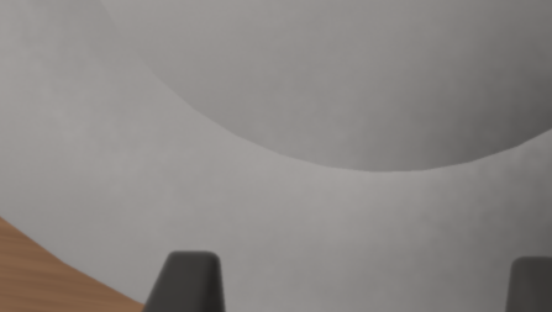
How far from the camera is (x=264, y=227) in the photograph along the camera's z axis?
0.244 meters

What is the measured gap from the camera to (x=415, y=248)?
24.4 cm

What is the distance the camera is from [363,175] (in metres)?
0.239

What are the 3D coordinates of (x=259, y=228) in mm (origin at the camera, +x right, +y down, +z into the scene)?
(-4, 21, 244)

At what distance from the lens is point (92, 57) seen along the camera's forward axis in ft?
0.733

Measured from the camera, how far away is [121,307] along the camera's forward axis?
0.917 feet

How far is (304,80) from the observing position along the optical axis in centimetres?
22.5

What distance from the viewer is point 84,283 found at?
27.5 cm

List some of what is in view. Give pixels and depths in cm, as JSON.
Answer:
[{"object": "plate", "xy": [367, 48], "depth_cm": 21.8}]

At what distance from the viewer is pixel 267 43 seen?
0.721ft
